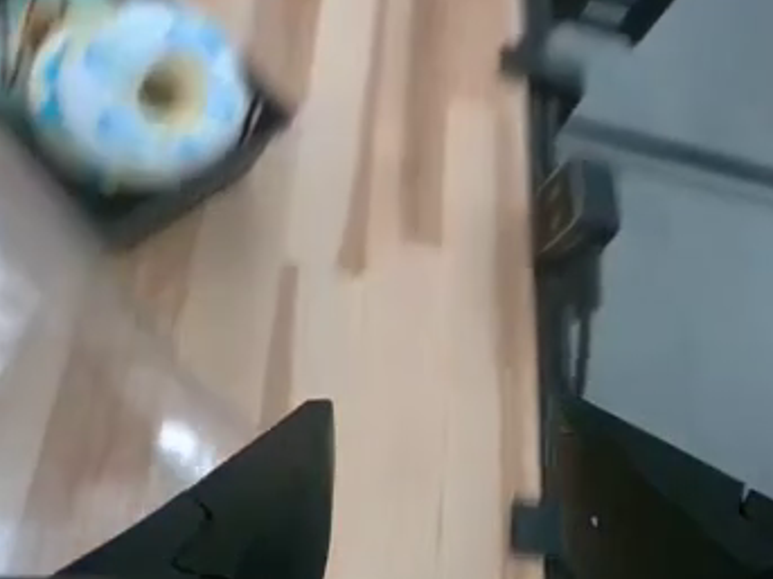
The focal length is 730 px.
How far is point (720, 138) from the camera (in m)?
1.725
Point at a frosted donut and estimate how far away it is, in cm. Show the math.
Position in the image: (136, 82)
Edge pixels: (43, 143), (232, 49)
Size in the image = √((232 - 43)² + (143 - 49)²) = 211 px
Real size ≈ 9.6 cm
Depth = focal length × real size / size in the image = 730 × 9.6 / 211 = 33.2 cm
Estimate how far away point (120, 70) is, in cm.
31.3
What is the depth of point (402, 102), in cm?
45.7
